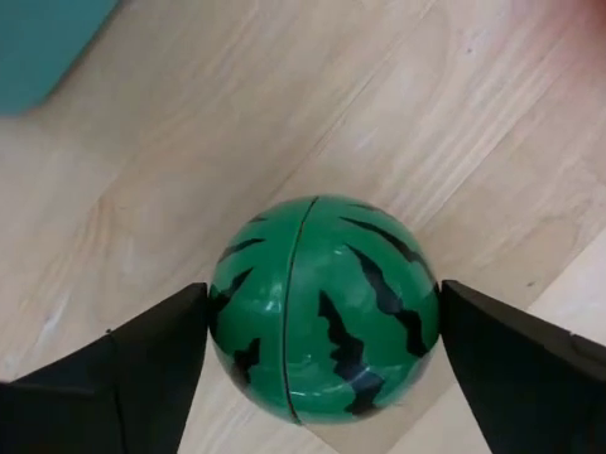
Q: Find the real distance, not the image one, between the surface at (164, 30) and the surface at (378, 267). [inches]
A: 4 in
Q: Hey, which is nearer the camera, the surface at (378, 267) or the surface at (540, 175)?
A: the surface at (378, 267)
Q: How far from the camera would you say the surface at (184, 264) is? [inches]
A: 6 in
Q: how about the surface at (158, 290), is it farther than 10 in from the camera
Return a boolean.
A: false
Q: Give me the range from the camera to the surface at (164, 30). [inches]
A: 5 in
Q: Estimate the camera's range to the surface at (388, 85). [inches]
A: 6 in
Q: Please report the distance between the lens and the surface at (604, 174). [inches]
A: 6 in
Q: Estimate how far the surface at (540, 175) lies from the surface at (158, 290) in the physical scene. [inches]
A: 6 in
